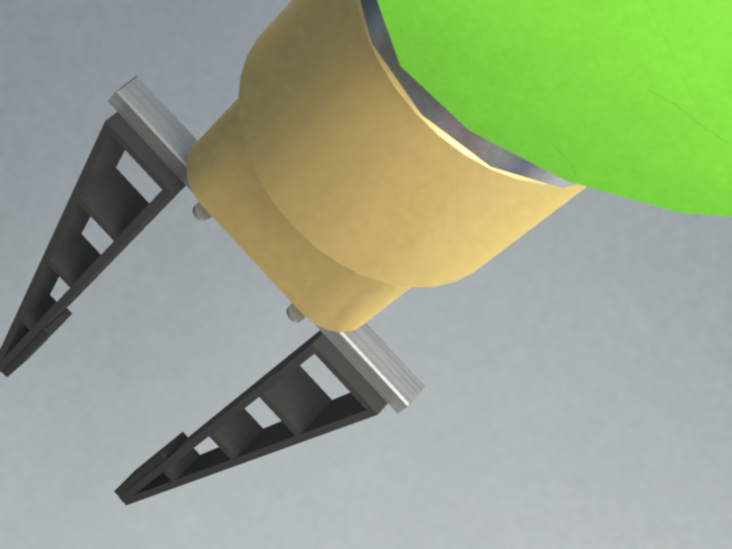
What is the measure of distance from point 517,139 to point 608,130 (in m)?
0.021

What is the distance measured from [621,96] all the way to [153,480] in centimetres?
27.2

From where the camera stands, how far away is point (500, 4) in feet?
1.026

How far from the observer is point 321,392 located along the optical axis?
19.84 inches

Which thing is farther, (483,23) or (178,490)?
(178,490)

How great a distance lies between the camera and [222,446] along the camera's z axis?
1.701 ft

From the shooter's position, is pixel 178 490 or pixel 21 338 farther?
pixel 178 490

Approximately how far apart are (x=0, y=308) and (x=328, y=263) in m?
0.308

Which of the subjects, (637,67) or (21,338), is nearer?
(637,67)

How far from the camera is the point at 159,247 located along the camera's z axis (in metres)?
0.730

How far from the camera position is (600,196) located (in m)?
0.738

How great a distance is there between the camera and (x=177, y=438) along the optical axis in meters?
0.544

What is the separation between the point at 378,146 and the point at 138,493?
0.212 m

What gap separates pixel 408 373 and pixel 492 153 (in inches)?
4.72

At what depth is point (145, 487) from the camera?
1.835ft

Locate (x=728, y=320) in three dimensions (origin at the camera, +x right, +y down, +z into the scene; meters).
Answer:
(0.139, 0.018, 0.718)

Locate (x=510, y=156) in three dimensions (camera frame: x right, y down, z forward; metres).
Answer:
(0.028, -0.023, 0.365)

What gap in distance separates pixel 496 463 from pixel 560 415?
31 millimetres

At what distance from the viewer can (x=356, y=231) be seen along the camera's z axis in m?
0.399

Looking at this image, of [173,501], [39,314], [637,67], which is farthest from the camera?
[173,501]

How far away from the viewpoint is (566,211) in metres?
0.736

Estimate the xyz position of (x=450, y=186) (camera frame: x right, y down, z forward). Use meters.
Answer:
(0.017, -0.018, 0.379)

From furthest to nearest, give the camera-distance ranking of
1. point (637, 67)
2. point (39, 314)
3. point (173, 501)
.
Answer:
1. point (173, 501)
2. point (39, 314)
3. point (637, 67)
